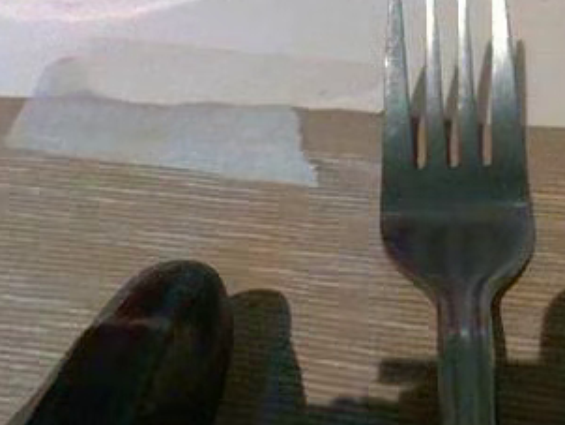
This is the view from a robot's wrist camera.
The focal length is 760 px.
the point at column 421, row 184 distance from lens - 12.9 centimeters
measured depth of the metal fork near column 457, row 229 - 12.0 centimeters
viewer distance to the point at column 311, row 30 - 17.8 centimeters
